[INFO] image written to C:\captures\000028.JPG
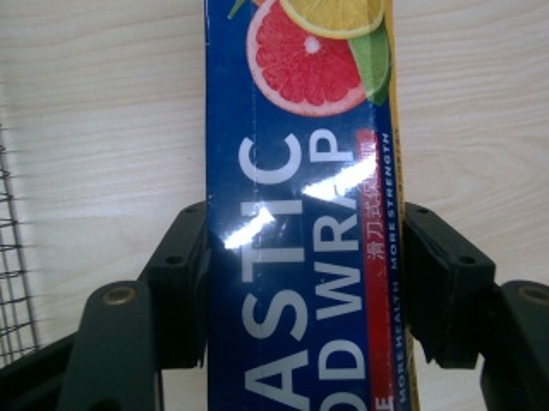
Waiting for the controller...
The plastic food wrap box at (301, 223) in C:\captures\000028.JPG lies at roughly 8 centimeters from the camera.
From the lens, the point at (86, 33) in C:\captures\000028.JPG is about 21 centimeters away.
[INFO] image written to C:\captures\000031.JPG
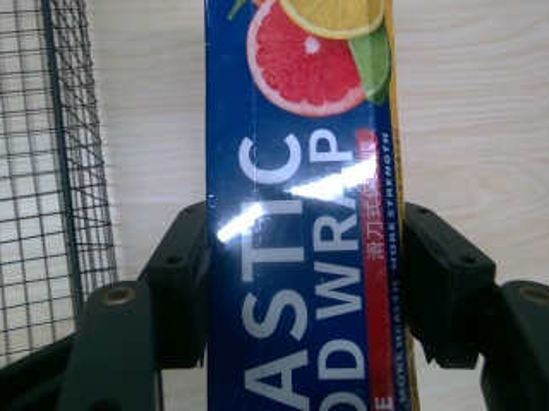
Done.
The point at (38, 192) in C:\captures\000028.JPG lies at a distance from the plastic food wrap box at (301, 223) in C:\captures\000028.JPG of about 17 centimeters.
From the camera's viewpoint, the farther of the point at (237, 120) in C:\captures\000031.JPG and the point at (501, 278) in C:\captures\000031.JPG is the point at (501, 278) in C:\captures\000031.JPG.
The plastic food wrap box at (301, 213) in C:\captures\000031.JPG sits 8 centimeters from the camera.
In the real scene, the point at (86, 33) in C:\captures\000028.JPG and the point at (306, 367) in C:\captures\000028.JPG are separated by 22 centimeters, point to point.
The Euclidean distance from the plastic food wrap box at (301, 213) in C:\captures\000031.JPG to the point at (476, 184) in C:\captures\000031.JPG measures 24 centimeters.
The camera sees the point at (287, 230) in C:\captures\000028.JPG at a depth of 8 centimeters.
